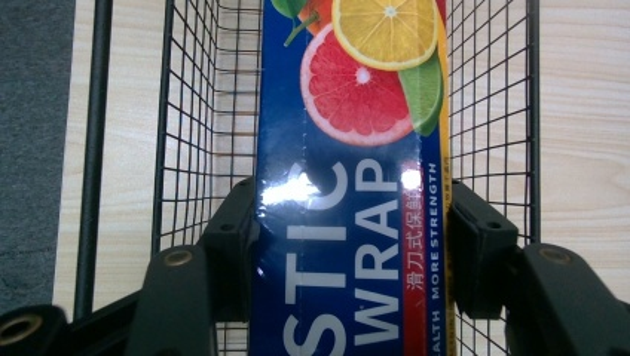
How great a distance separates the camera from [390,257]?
0.066 metres

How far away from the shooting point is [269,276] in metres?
0.066

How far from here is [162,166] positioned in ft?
0.393

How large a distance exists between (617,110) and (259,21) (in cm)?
24.6

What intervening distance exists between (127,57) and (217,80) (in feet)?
0.183

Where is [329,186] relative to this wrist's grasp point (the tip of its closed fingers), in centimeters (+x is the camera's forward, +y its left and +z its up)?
(-4.4, 0.7, 0.5)

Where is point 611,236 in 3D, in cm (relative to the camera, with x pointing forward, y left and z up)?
(21.3, -19.9, -4.0)

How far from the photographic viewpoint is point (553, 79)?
0.702 ft

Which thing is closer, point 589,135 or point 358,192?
point 358,192

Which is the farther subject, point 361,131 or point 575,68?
point 575,68

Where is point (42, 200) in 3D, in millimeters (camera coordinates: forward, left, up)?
(766, 651, -57)

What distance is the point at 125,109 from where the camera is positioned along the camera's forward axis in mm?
191

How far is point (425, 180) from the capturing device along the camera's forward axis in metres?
0.068

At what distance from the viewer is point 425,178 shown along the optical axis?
0.068 meters

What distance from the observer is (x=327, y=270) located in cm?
6.6

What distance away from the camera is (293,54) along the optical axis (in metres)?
0.072

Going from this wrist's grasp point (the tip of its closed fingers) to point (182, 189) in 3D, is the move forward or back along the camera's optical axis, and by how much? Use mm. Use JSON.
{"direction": "forward", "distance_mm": 77}

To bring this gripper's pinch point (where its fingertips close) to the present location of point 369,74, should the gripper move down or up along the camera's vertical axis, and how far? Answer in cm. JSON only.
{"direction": "up", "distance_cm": 3.0}

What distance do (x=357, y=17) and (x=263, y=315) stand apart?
0.225 ft

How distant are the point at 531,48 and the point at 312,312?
0.448 ft

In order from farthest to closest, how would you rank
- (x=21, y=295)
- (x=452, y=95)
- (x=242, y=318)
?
1. (x=21, y=295)
2. (x=452, y=95)
3. (x=242, y=318)

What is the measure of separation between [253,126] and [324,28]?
12.7 centimetres

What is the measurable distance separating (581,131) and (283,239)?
0.793 ft

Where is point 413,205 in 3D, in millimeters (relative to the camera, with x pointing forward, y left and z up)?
(67, -21, -6)

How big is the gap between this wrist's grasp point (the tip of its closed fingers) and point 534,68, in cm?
9.5

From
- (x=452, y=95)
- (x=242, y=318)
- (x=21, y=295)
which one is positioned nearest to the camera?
(x=242, y=318)

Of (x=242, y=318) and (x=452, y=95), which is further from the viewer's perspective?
(x=452, y=95)
